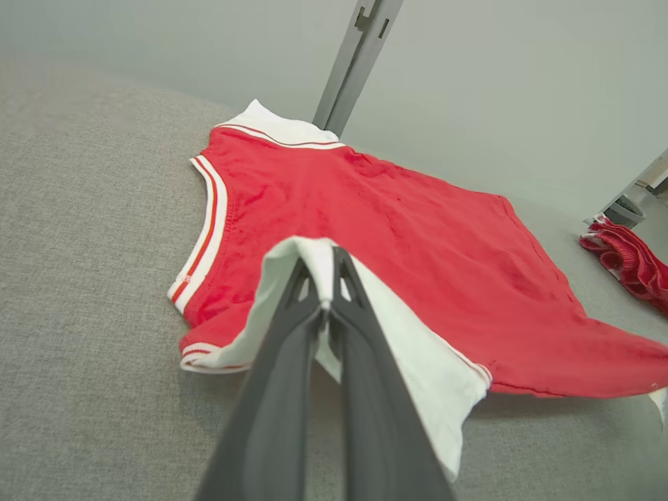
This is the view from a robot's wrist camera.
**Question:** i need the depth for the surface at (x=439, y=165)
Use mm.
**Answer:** 894

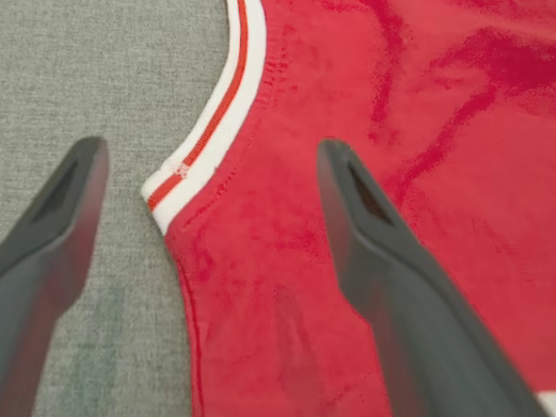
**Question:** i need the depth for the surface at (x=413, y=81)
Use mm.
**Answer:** 204

